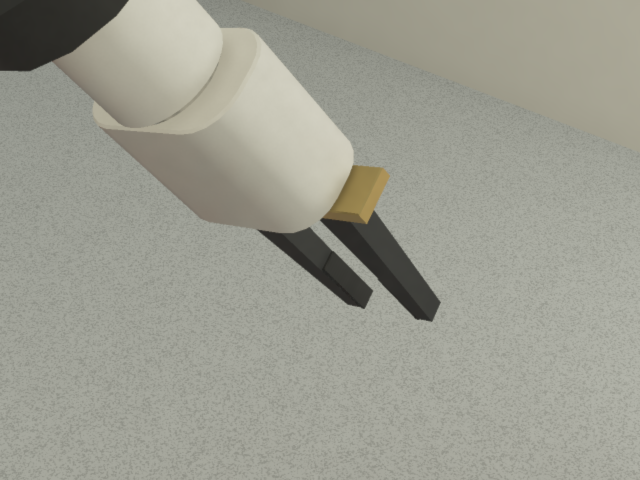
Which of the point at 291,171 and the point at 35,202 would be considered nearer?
the point at 291,171

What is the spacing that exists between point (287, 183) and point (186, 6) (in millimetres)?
64

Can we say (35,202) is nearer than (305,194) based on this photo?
No

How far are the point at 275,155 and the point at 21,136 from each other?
2.758 m

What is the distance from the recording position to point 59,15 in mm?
291

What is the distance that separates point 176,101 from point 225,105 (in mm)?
16

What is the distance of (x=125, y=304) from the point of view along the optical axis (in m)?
2.348

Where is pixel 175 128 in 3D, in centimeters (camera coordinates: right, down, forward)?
(-4.4, -3.4, 33.7)

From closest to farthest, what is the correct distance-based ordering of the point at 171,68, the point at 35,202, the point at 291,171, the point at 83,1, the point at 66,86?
1. the point at 83,1
2. the point at 171,68
3. the point at 291,171
4. the point at 35,202
5. the point at 66,86

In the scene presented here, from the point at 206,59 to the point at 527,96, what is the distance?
2979 mm

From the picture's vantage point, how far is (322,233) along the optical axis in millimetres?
2618

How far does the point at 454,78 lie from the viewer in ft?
11.094

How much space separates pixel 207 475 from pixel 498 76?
176.6cm

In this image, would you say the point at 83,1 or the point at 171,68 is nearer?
the point at 83,1

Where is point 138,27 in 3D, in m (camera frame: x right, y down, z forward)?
(-0.052, -0.061, 0.315)

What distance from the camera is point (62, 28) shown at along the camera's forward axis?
0.293m

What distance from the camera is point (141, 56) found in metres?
0.320

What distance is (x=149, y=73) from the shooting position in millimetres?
324

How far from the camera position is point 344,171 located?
1.213 ft

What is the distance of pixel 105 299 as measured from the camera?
2.360 meters

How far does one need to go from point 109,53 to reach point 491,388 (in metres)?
1.917

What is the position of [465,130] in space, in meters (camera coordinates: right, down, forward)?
(0.411, -0.310, 3.107)

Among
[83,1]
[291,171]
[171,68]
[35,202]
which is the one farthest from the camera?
[35,202]
